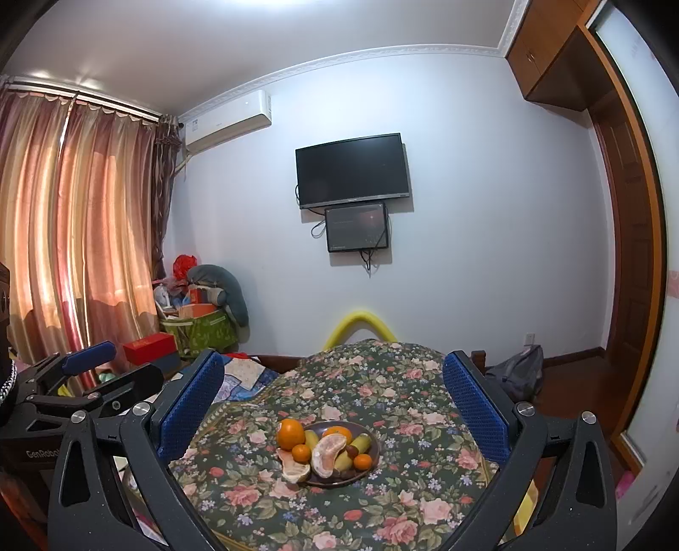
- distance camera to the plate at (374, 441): 468 mm.
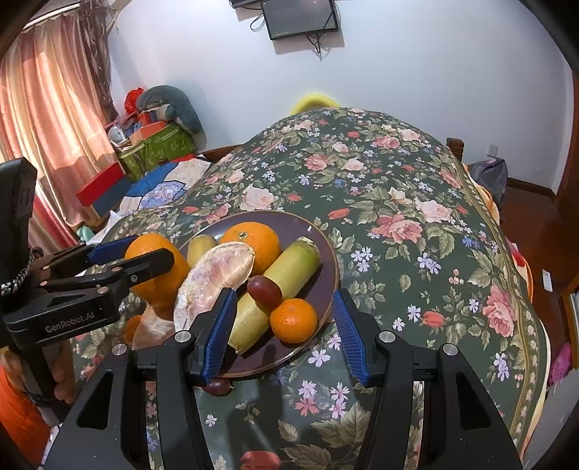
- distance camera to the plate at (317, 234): 231 mm.
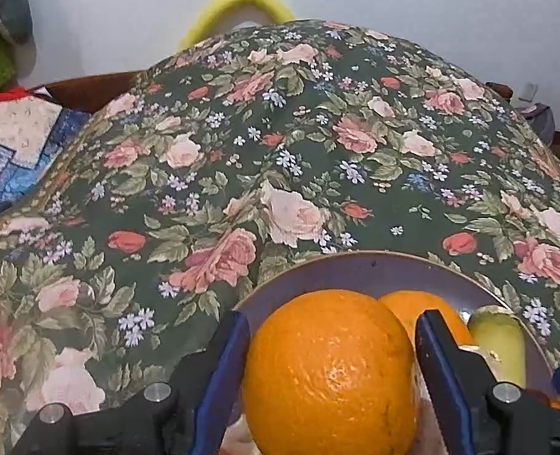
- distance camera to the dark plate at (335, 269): 224 mm.
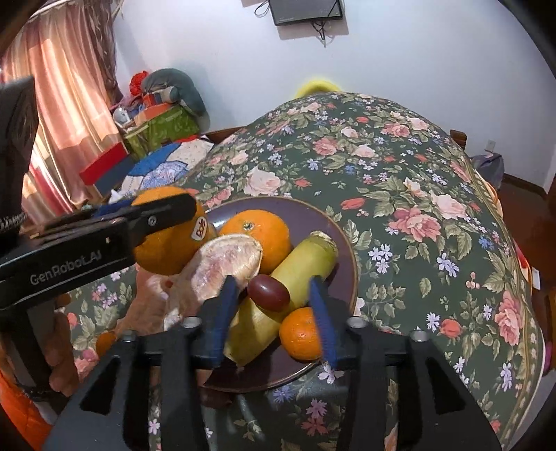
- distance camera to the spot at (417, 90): 855 mm.
